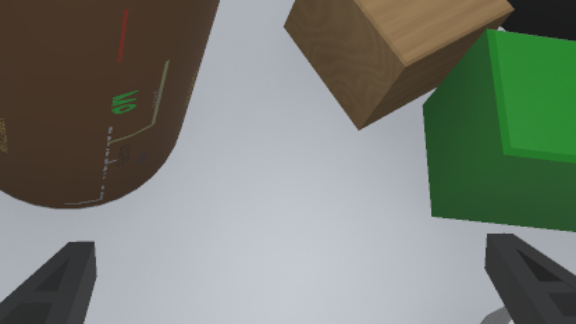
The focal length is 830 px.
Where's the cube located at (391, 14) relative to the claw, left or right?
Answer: Right
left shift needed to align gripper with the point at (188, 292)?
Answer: Yes
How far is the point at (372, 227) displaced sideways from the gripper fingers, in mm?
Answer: 22 millimeters right
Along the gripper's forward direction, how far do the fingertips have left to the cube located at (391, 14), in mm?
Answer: 40 millimeters
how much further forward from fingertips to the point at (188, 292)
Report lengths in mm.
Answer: 19 millimeters
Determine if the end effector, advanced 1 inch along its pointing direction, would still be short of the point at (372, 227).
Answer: Yes
